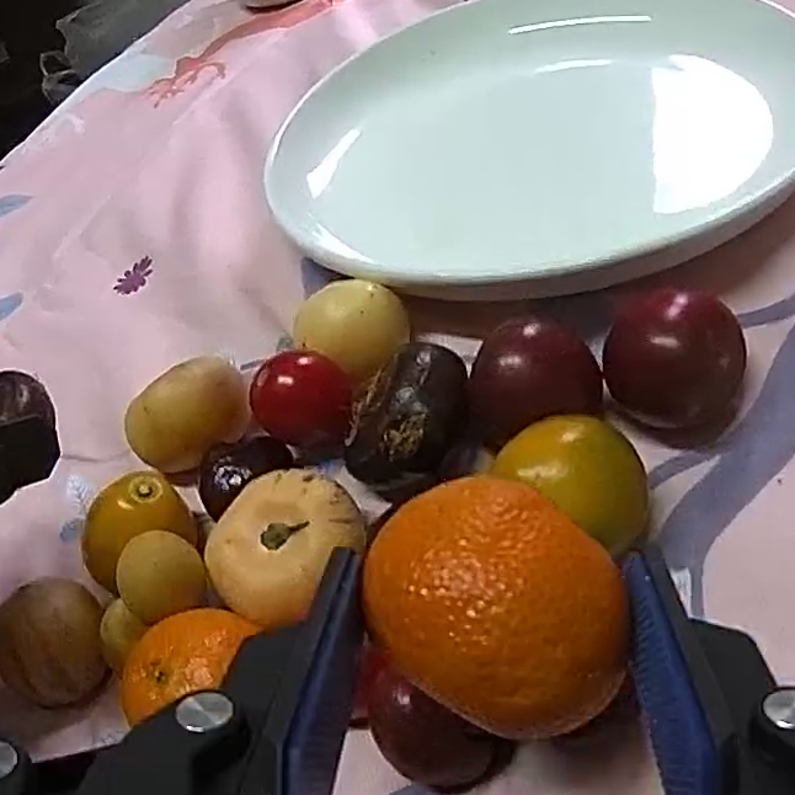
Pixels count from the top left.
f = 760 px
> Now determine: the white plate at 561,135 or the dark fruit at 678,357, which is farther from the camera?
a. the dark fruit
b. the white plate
b
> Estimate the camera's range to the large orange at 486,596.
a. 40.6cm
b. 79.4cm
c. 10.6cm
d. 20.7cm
c
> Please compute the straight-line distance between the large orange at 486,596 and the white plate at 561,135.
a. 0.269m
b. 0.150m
a
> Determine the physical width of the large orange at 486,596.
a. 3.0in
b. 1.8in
b
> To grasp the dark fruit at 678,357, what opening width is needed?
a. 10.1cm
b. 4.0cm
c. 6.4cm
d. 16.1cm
b
